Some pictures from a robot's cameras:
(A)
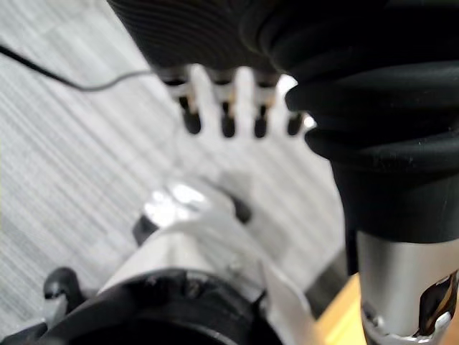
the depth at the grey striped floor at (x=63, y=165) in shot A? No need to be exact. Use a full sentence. Looking through the camera, the grey striped floor at (x=63, y=165) in shot A is about 51 centimetres away.
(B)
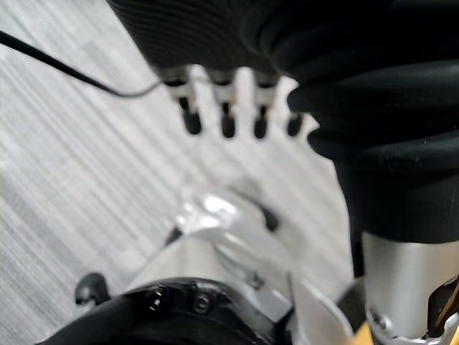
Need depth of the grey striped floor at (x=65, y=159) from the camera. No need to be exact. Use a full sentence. The grey striped floor at (x=65, y=159) is at a depth of 53 centimetres.
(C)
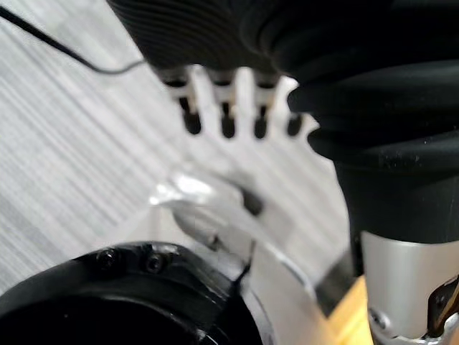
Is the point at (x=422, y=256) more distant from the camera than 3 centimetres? yep
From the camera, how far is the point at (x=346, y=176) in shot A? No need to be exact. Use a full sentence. Looking through the camera, the point at (x=346, y=176) in shot A is about 7 centimetres away.
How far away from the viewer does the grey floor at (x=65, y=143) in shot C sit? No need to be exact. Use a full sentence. The depth of the grey floor at (x=65, y=143) in shot C is 51 centimetres.
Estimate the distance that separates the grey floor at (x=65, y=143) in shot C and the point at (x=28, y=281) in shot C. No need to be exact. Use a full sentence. In the real scene, the grey floor at (x=65, y=143) in shot C and the point at (x=28, y=281) in shot C are separated by 48 centimetres, point to point.
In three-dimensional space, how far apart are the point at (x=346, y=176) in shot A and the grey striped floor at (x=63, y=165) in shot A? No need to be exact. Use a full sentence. Measured in 3D, the distance from the point at (x=346, y=176) in shot A to the grey striped floor at (x=63, y=165) in shot A is 62 centimetres.
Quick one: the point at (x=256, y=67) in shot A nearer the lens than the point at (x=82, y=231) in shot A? yep
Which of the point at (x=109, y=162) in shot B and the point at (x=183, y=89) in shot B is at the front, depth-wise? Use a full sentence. When the point at (x=109, y=162) in shot B and the point at (x=183, y=89) in shot B are compared by distance to the camera, the closer is the point at (x=183, y=89) in shot B.
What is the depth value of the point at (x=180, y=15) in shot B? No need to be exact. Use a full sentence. Along the camera's viewing axis, the point at (x=180, y=15) in shot B is 7 centimetres out.
